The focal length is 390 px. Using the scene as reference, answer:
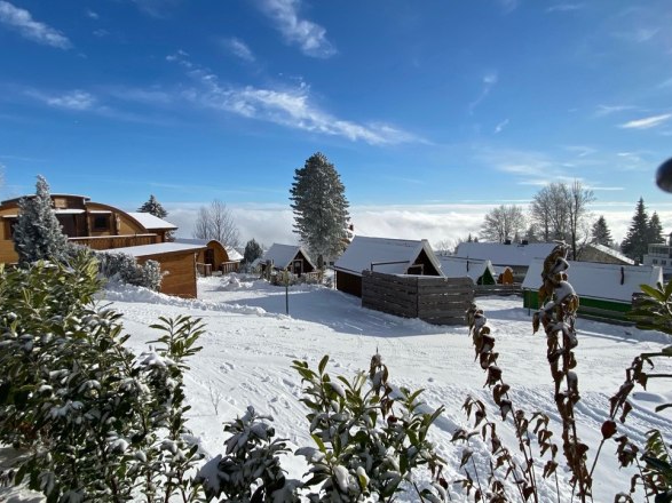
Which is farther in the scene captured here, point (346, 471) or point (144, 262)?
point (144, 262)

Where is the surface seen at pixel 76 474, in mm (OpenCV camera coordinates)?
(-1453, 1253, 2176)

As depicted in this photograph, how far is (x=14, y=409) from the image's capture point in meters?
2.56

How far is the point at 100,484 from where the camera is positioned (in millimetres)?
2199

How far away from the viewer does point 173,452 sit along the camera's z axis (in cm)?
213

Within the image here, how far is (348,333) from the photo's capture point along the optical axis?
12.7 metres

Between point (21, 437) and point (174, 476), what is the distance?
6.41 ft

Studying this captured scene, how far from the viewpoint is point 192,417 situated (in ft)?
16.7

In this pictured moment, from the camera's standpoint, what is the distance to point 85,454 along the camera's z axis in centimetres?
221

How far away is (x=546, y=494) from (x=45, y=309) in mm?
5400

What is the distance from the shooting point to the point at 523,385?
7.95 m

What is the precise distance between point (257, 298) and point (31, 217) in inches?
445

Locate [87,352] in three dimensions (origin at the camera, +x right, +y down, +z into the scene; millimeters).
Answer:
(-1477, 604, 2315)

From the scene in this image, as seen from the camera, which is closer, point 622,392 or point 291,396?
point 622,392

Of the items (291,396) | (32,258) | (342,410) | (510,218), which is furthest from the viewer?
(510,218)

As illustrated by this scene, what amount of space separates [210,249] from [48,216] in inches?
630

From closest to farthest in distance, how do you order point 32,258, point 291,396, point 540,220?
point 291,396, point 32,258, point 540,220

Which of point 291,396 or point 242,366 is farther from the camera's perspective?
point 242,366

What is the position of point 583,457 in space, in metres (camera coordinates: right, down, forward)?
(1.23, 1.03, 1.93)

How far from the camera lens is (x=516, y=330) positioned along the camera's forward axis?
14930 millimetres

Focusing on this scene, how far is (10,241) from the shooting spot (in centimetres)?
2277

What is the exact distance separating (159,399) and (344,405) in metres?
1.19

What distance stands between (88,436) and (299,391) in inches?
190
